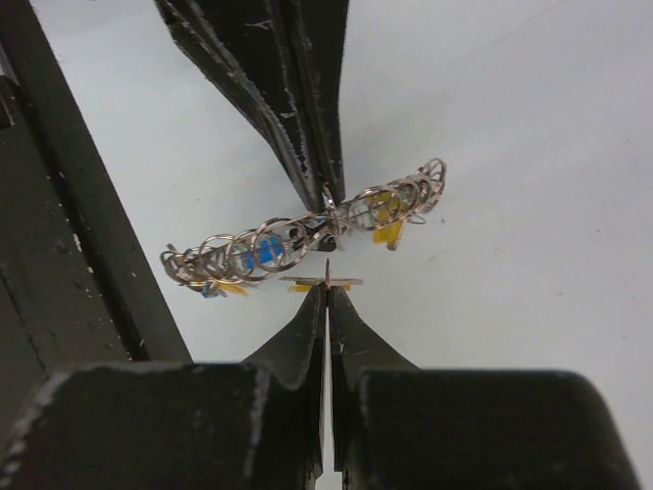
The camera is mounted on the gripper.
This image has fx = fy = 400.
[request] What's the distance to pixel (482,16) from the camera position?
[reply] 15.5 inches.
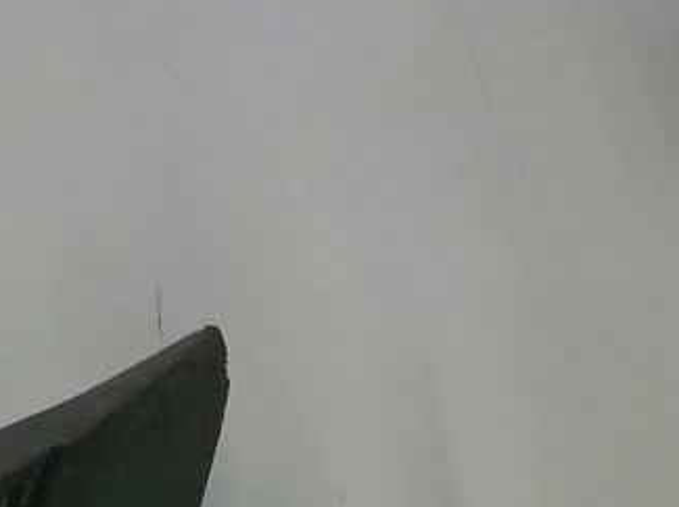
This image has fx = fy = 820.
[request] What's the distance to pixel (207,97) from the camera position?
[reply] 18.8 inches.
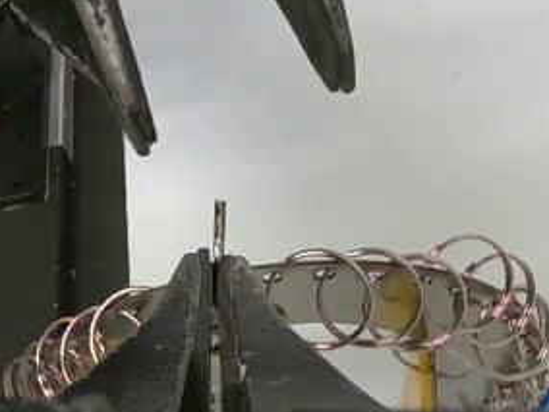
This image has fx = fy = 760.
[request] What's the distance to pixel (321,391) from the camera position?
[reply] 3.2 inches.
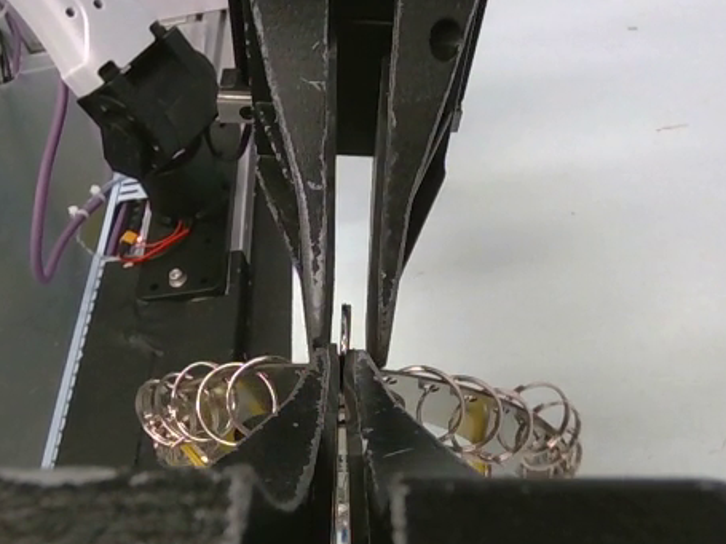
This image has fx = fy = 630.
[request] What's the distance to pixel (101,428) from the camera position?
[reply] 16.3 inches.
